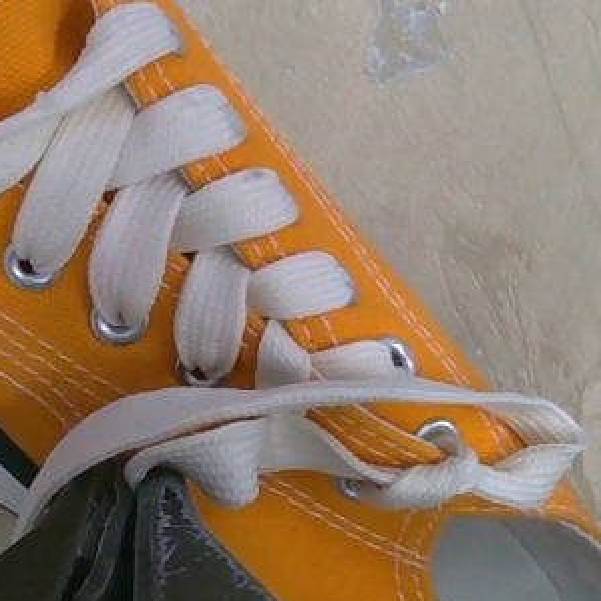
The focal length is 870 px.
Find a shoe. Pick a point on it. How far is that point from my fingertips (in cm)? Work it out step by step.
Where the fingertips would meet: at (135, 476), depth ≈ 14.8 cm
Shoe: at (57, 252), depth ≈ 13.4 cm
Ahead = object depth - fingertip depth = 13.4 - 14.8 = -1.4 cm
Right of the fingertips ≈ -1.1 cm
Down from the fingertips ≈ -3.7 cm
Total distance = √(ahead² + right² + down²) = √((-1.4)² + (-1.1)² + (-3.7)²) = 4.1 cm
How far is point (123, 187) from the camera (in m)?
0.137
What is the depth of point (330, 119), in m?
0.216
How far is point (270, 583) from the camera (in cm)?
14.7
